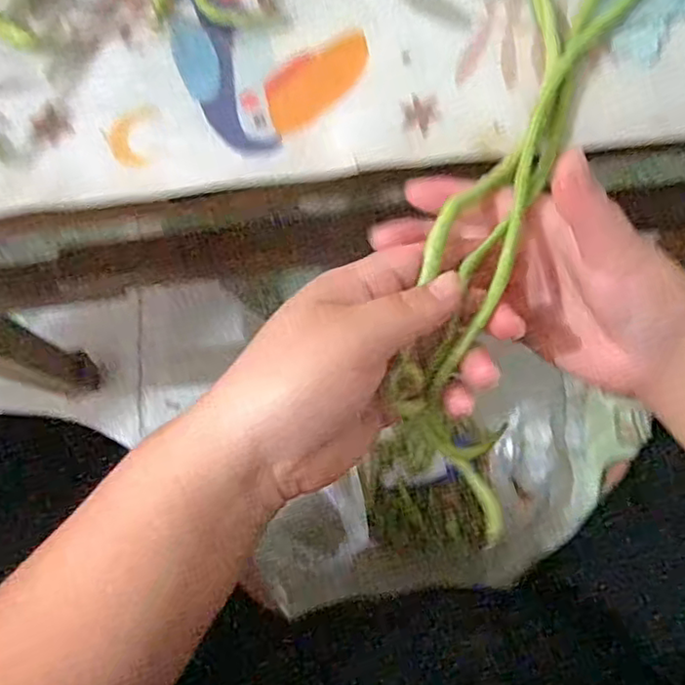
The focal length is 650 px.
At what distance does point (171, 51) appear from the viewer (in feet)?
1.079

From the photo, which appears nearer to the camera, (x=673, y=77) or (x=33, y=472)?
(x=673, y=77)

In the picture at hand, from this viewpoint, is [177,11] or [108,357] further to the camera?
[108,357]

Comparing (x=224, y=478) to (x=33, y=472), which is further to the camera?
(x=33, y=472)

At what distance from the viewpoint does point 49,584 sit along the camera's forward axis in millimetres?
246

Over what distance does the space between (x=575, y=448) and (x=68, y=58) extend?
0.640m

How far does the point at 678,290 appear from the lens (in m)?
0.257

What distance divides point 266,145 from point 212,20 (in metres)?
0.077

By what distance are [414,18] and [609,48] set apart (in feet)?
0.323

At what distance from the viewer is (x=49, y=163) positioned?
32.3 centimetres

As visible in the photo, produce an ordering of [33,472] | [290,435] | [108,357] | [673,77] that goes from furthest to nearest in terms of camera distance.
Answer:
[108,357]
[33,472]
[673,77]
[290,435]

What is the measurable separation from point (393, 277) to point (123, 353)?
0.645m

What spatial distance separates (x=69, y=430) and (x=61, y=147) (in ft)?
0.711

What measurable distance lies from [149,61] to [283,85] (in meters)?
0.068

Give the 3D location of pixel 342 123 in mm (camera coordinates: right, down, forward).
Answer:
(1, -106, 312)

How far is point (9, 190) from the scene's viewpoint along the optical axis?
32.1cm

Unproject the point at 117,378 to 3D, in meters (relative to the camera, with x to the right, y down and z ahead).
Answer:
(-0.276, 0.043, 0.839)

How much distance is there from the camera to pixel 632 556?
0.393 metres

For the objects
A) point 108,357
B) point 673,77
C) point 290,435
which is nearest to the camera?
point 290,435

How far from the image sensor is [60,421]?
0.465m

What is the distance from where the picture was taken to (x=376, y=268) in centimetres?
26.2

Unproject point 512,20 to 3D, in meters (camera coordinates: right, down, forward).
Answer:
(0.086, -0.162, 0.318)

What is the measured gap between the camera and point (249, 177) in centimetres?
31.0
